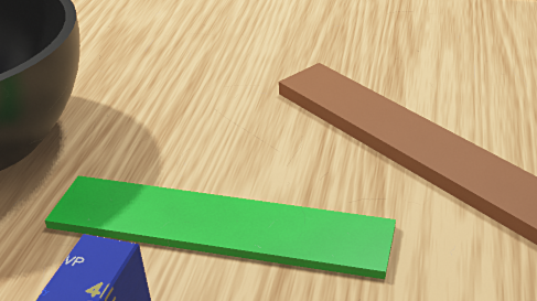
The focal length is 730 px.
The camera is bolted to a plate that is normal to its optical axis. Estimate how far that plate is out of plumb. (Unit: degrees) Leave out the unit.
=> 36
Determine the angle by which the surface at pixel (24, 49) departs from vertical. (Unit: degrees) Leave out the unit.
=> 29
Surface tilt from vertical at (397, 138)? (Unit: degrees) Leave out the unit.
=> 90
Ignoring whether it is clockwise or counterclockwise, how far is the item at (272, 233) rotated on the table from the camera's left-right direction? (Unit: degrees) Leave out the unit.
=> 15
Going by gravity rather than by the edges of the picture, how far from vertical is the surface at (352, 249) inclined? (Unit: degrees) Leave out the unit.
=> 90
